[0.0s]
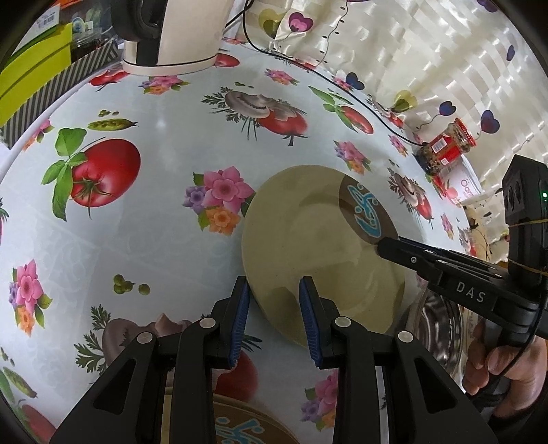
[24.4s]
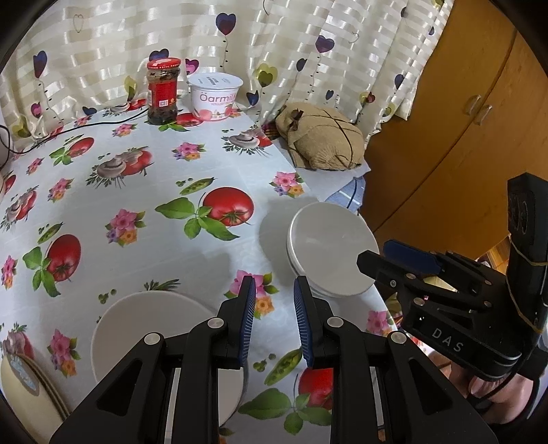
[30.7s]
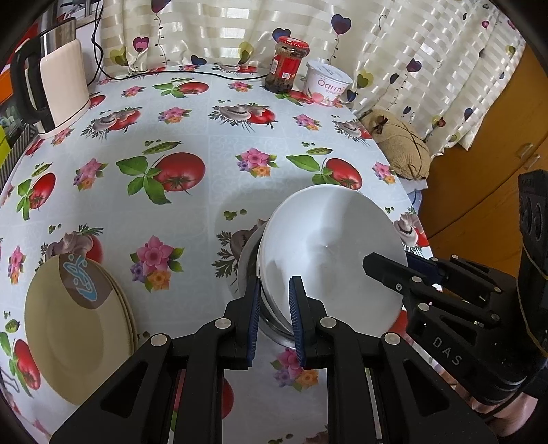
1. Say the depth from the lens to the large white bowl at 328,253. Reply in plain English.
Approximately 7.0 inches.
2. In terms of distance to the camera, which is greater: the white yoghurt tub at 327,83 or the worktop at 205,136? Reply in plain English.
That's the white yoghurt tub.
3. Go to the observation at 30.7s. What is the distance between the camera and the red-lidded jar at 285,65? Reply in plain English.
13.2 inches, roughly.
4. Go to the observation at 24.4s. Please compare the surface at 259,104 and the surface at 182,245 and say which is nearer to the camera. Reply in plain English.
The surface at 182,245 is in front.
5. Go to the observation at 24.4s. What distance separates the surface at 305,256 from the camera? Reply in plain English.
About 10.2 inches.
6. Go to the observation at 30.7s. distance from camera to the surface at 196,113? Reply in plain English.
Its depth is about 11.9 inches.
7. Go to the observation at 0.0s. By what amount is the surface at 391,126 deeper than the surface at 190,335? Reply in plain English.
My estimate is 11.2 inches.
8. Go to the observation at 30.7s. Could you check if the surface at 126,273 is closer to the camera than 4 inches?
No.
